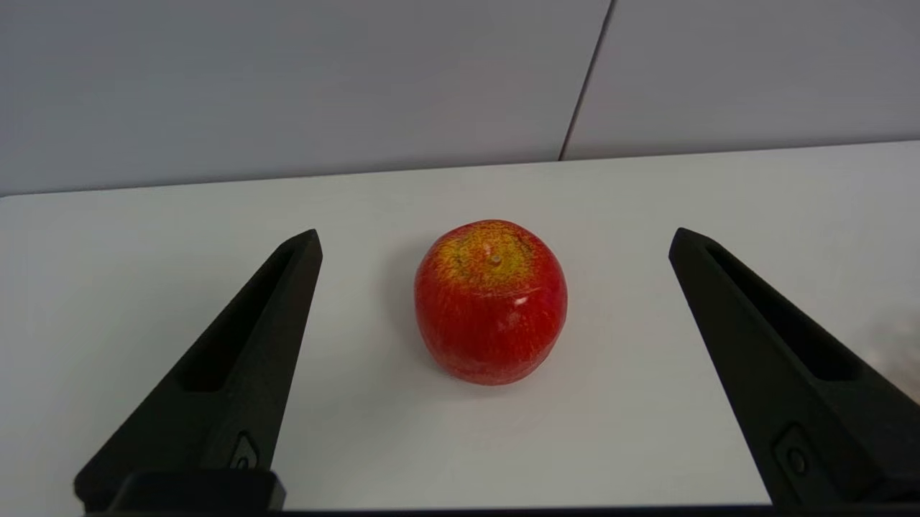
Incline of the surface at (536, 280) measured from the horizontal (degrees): 23 deg
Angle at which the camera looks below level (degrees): 59 deg
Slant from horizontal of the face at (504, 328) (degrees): 41 deg
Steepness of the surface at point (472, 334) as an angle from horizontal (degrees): 50 deg
